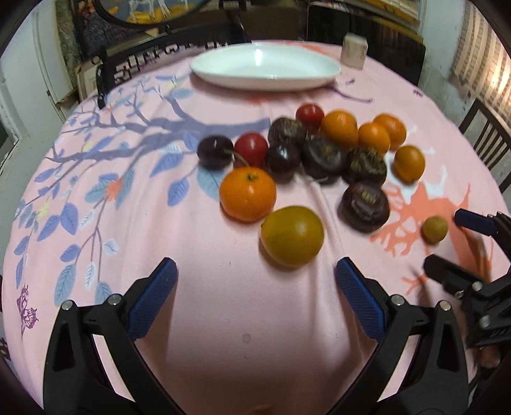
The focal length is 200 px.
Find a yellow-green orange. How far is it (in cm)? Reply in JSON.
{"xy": [291, 232], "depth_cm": 9.9}
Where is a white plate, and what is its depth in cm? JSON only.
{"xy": [254, 66], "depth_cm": 30.1}
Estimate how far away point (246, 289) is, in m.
0.110
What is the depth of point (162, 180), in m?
0.152
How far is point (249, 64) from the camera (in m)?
0.307
